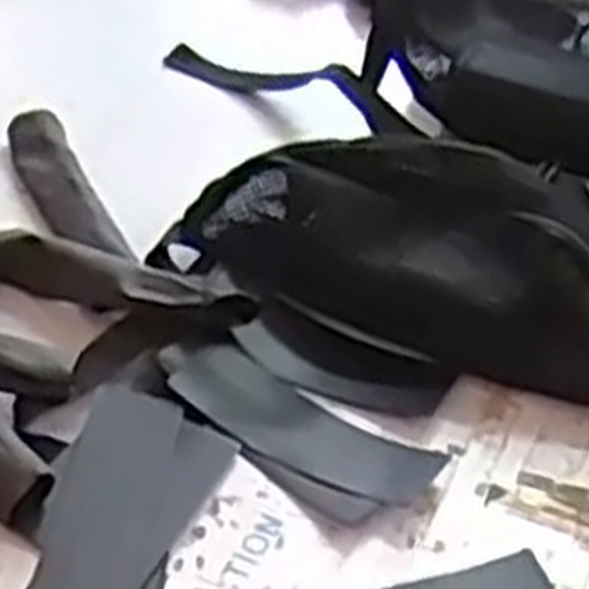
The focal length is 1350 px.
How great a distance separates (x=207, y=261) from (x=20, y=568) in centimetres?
22.7

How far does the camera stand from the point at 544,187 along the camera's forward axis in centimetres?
76.7

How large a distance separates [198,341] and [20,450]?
12.2 centimetres

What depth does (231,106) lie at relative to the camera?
3.167 feet

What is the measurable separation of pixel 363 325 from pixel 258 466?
115mm

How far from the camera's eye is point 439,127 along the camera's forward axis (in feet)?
3.04

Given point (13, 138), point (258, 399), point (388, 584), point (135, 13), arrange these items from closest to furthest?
1. point (388, 584)
2. point (258, 399)
3. point (13, 138)
4. point (135, 13)

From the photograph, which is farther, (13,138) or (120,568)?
(13,138)

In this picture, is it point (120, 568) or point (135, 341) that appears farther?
point (135, 341)

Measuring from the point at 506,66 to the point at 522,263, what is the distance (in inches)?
9.95

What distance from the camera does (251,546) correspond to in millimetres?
649

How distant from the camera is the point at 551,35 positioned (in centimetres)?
97.4

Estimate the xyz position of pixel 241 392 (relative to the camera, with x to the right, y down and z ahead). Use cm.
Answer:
(-2.7, 5.1, 72.0)

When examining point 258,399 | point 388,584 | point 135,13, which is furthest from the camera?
point 135,13

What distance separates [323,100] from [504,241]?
231mm

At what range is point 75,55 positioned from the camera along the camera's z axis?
1.08 metres

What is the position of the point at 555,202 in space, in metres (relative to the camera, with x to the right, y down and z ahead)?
(0.147, -0.052, 0.751)

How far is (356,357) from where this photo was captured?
2.466 feet

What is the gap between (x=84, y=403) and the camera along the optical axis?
0.70m

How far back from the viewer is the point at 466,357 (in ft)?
2.44

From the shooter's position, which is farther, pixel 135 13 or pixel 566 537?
pixel 135 13

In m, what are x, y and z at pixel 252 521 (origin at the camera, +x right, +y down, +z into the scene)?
(-0.020, 0.109, 0.660)

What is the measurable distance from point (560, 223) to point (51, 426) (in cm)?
28.8
